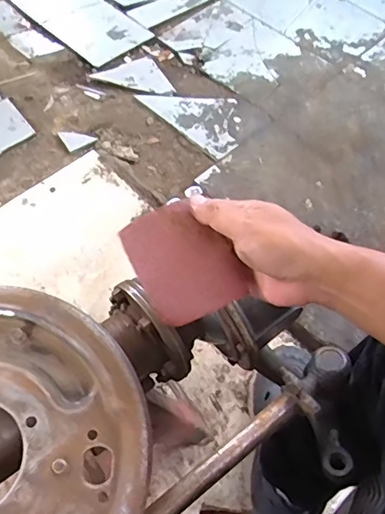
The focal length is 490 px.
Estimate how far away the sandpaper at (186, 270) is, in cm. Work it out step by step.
Edges: (161, 207), (213, 312)
True span ≈ 10.1 cm
Span in the image = √((213 − 161)² + (312 − 207)²) = 117 px
Depth = focal length × true span / span in the image = 490 × 10.1 / 117 = 42.3 cm
